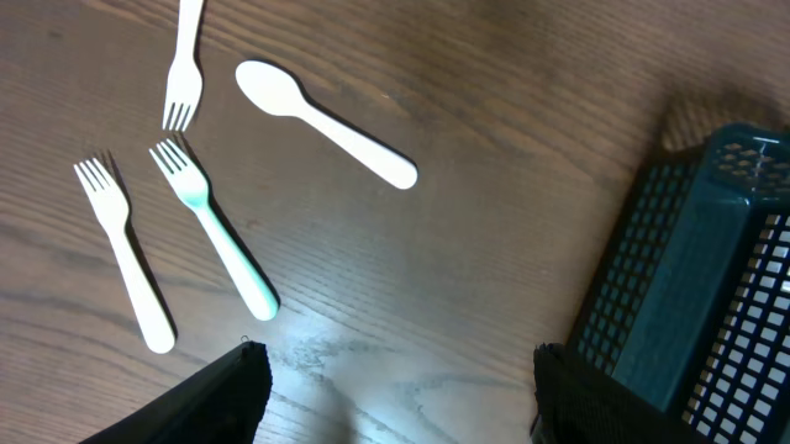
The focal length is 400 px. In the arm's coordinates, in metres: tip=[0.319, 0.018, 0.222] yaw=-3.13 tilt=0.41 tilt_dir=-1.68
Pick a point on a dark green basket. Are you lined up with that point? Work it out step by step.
Dark green basket: pixel (681, 331)
Going straight down, the gripper lands at: (381, 249)
Offset right in the picture: about 0.251 m
Offset up in the picture: about -0.066 m
Picture right, in the arm's axes = (cos(yaw), sin(yaw)) = (cos(-3.13), sin(-3.13)) = (-1.000, -0.012)
Picture up, in the arm's axes = (-sin(yaw), cos(yaw)) = (0.012, -1.000)
Move = offset right * picture right + offset up * picture up = 0.251 * (-1.000, -0.012) + (-0.066) * (0.012, -1.000) = (-0.252, 0.063) m
New position = tip + move = (0.319, 0.018) + (-0.252, 0.063) = (0.067, 0.081) m
Length of the move = sqrt((-0.252)^2 + 0.063^2) = 0.260 m
Lined up (within 0.02 m)? 0.260 >= 0.02, so no
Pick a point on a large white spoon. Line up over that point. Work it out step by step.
Large white spoon: pixel (267, 84)
Going straight down, the gripper lands at: (381, 249)
Offset right in the picture: about -0.090 m
Offset up in the picture: about 0.131 m
Picture right, in the arm's axes = (cos(yaw), sin(yaw)) = (cos(-3.13), sin(-3.13)) = (-1.000, -0.012)
Picture up, in the arm's axes = (-sin(yaw), cos(yaw)) = (0.012, -1.000)
Move = offset right * picture right + offset up * picture up = -0.090 * (-1.000, -0.012) + 0.131 * (0.012, -1.000) = (0.092, -0.130) m
New position = tip + move = (0.319, 0.018) + (0.092, -0.130) = (0.411, -0.112) m
Length of the move = sqrt(0.092^2 + (-0.130)^2) = 0.159 m
Already lined up (within 0.02 m)? 0.159 >= 0.02, so no
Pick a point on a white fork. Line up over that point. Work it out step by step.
White fork: pixel (105, 195)
Going straight down, the gripper lands at: (381, 249)
Offset right in the picture: about -0.221 m
Offset up in the picture: about 0.044 m
Picture right, in the arm's axes = (cos(yaw), sin(yaw)) = (cos(-3.13), sin(-3.13)) = (-1.000, -0.012)
Picture up, in the arm's axes = (-sin(yaw), cos(yaw)) = (0.012, -1.000)
Move = offset right * picture right + offset up * picture up = -0.221 * (-1.000, -0.012) + 0.044 * (0.012, -1.000) = (0.222, -0.041) m
New position = tip + move = (0.319, 0.018) + (0.222, -0.041) = (0.541, -0.023) m
Length of the move = sqrt(0.222^2 + (-0.041)^2) = 0.226 m
Already lined up (within 0.02 m)? 0.226 >= 0.02, so no
